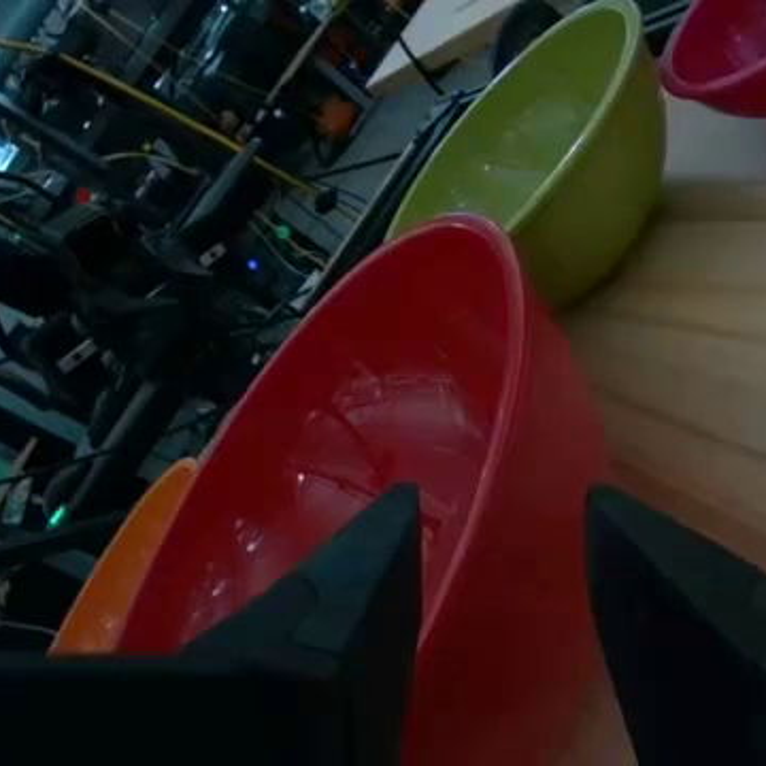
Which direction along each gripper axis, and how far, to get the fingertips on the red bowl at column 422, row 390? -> 18 mm to the left; 57 mm down; 198 mm forward.
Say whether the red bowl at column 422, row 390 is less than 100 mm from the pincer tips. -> No.
